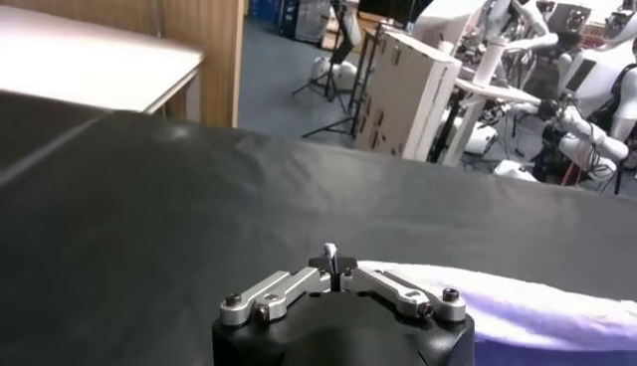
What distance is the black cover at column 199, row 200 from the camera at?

38.6 cm

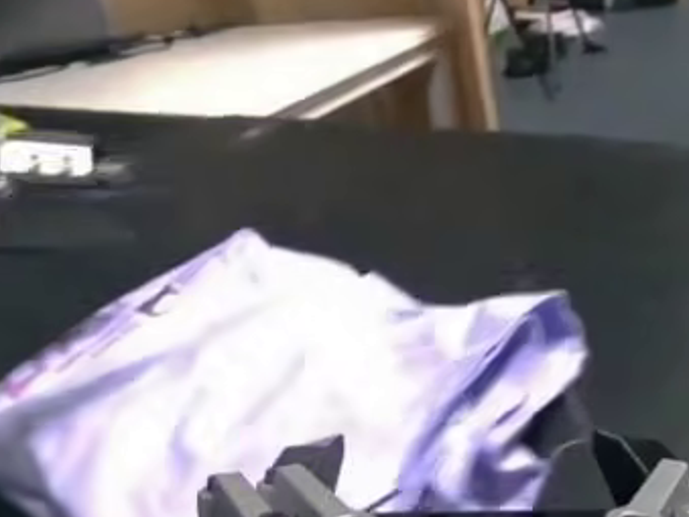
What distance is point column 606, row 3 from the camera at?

468.4 cm

